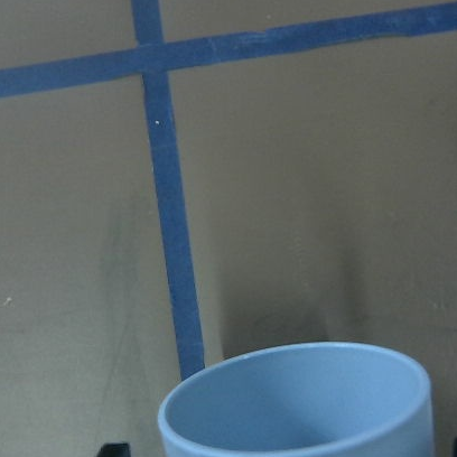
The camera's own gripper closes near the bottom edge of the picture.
Q1. How far left/right must the TCP travel to sit in line with the cup?
A1. Right 6 millimeters

Q2. Quick one: depth of the cup?
A2. 182 millimeters

